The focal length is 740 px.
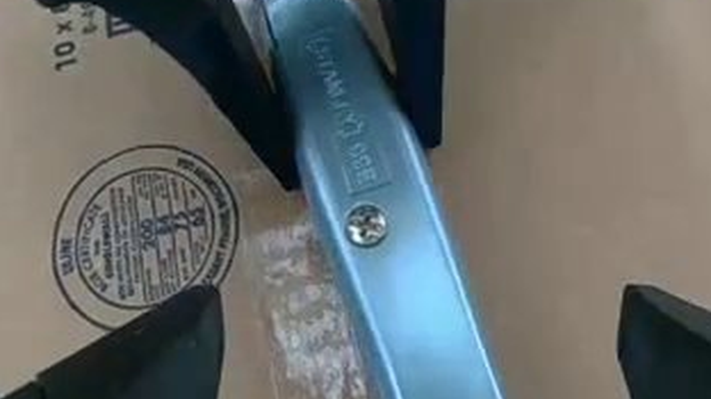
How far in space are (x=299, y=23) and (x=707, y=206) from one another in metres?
0.170

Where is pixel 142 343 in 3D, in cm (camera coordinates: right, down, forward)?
(-2.4, 1.6, 8.3)

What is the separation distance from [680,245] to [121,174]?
0.192 metres

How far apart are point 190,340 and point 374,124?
10.1cm

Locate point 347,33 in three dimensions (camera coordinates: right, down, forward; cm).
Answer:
(-0.2, -4.3, 19.0)

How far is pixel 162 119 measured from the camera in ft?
0.703

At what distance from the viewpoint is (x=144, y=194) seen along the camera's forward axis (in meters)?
0.207

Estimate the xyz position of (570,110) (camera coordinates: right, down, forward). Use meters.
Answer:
(0.070, -0.029, 0.240)

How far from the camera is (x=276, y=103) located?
0.593ft

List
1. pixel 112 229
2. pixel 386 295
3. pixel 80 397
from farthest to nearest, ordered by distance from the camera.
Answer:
pixel 112 229 > pixel 386 295 > pixel 80 397

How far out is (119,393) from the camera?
7.1 centimetres

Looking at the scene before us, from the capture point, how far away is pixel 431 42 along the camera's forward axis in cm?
17.0

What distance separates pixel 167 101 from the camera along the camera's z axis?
0.708ft

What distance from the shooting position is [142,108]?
0.216 meters

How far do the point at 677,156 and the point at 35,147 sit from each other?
22.0cm

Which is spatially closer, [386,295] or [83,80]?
[386,295]

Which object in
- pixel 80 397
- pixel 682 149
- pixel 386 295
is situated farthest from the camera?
pixel 682 149

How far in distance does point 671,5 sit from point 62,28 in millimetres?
228

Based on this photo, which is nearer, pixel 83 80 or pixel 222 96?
pixel 222 96

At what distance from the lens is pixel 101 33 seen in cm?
22.5

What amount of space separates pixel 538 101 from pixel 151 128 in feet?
0.394

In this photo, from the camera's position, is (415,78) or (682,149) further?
(682,149)

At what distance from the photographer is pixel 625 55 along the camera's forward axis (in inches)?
10.34
